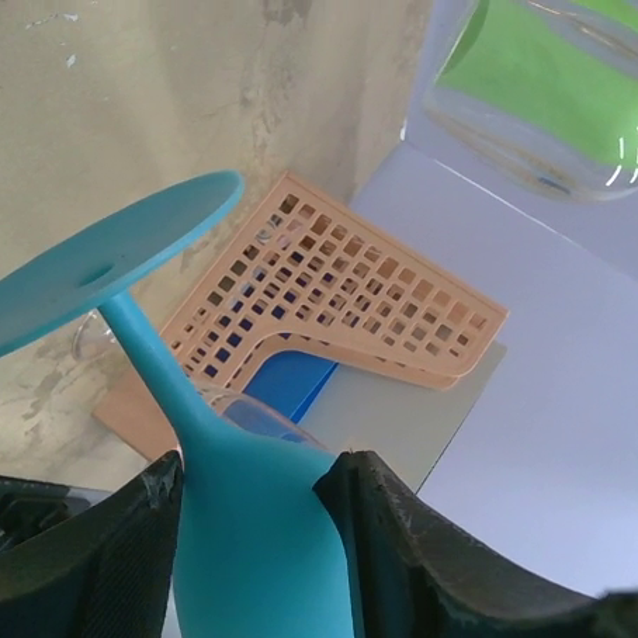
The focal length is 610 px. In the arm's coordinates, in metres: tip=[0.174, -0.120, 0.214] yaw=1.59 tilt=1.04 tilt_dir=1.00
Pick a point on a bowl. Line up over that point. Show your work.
Bowl: pixel (263, 562)
Spot straight below the gripper: left of the image
Gap right in the image ≈ -0.023 m, after correcting for the viewing angle (in raw pixels, the point is right of the landing spot)
Gap up in the image ≈ 0.008 m
Image right, in the arm's axes = (cos(yaw), sin(yaw)) = (cos(1.59), sin(1.59)) = (-0.019, 1.000)
Image up, in the arm's axes = (-sin(yaw), cos(yaw)) = (-1.000, -0.019)
Move = gap right × image right + gap up × image up = -0.023 × (-0.019, 1.000) + 0.008 × (-1.000, -0.019) = (-0.008, -0.023) m
New position = tip + move = (0.174, -0.120) + (-0.008, -0.023) = (0.166, -0.143) m
Distance to move = √((-0.008)² + (-0.023)²) = 0.024 m
Lined up before the move (within 0.02 m)? 0.024 ≥ 0.02, so no
